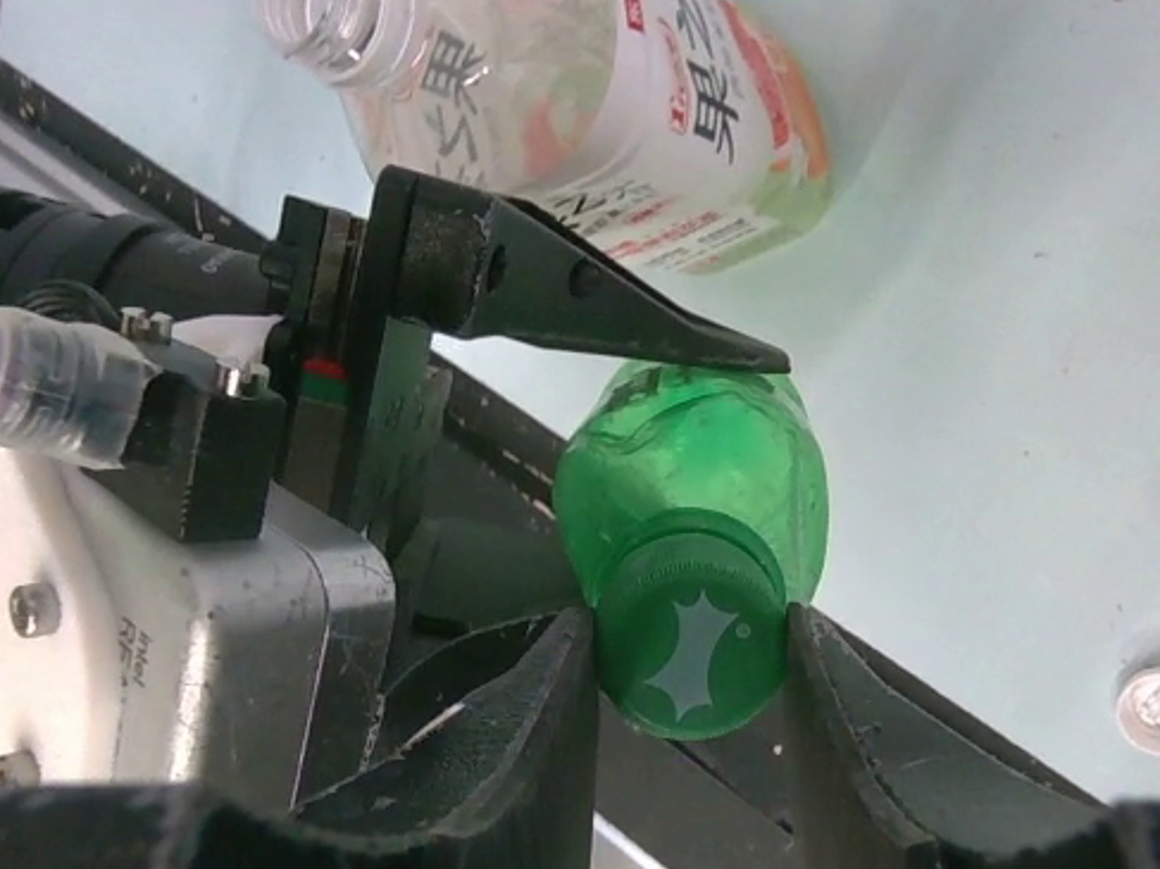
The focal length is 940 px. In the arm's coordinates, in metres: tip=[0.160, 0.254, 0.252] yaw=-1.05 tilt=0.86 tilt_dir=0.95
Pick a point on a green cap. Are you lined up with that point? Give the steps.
Green cap: pixel (687, 610)
Going straight down, the gripper lands at: (693, 627)
Gap right in the image ≈ 0.003 m
Gap up in the image ≈ 0.005 m
Image right, in the arm's axes = (cos(yaw), sin(yaw)) = (cos(-1.05), sin(-1.05)) = (0.498, -0.867)
Image up, in the arm's axes = (-sin(yaw), cos(yaw)) = (0.867, 0.498)
Move = gap right × image right + gap up × image up = 0.003 × (0.498, -0.867) + 0.005 × (0.867, 0.498) = (0.006, 0.000) m
New position = tip + move = (0.160, 0.254) + (0.006, 0.000) = (0.166, 0.254) m
Length of the move = √(0.006² + 0.000²) = 0.006 m
Lined up (within 0.02 m)? 0.006 < 0.02, so yes
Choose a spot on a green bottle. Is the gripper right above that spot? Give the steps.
Green bottle: pixel (694, 482)
Going straight down, the gripper lands at: (693, 627)
Gap right in the image ≈ -0.013 m
Gap up in the image ≈ 0.021 m
Image right, in the arm's axes = (cos(yaw), sin(yaw)) = (cos(-1.05), sin(-1.05)) = (0.498, -0.867)
Image up, in the arm's axes = (-sin(yaw), cos(yaw)) = (0.867, 0.498)
Move = gap right × image right + gap up × image up = -0.013 × (0.498, -0.867) + 0.021 × (0.867, 0.498) = (0.012, 0.022) m
New position = tip + move = (0.160, 0.254) + (0.012, 0.022) = (0.172, 0.276) m
Length of the move = √(0.012² + 0.022²) = 0.025 m
Lined up (within 0.02 m)? 0.025 ≥ 0.02, so no
